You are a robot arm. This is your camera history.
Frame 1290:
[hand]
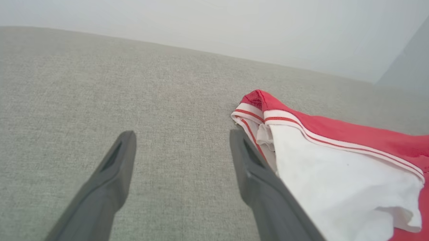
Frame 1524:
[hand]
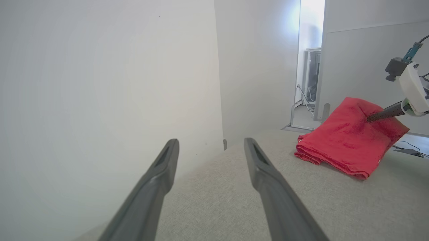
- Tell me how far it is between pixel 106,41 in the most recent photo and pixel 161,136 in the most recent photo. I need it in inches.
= 10.4
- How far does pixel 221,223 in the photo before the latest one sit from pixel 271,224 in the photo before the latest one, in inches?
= 5.1
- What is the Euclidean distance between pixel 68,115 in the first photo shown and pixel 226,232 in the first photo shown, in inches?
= 7.1
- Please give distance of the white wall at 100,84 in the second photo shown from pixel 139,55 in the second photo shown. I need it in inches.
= 4.3
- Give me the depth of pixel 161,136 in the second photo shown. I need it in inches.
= 18.5
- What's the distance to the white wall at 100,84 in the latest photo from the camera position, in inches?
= 13.3
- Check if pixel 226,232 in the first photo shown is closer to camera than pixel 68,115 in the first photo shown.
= Yes.
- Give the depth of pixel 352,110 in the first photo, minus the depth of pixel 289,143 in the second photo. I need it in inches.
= -2.7
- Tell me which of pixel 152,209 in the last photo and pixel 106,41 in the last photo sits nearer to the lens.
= pixel 152,209 in the last photo
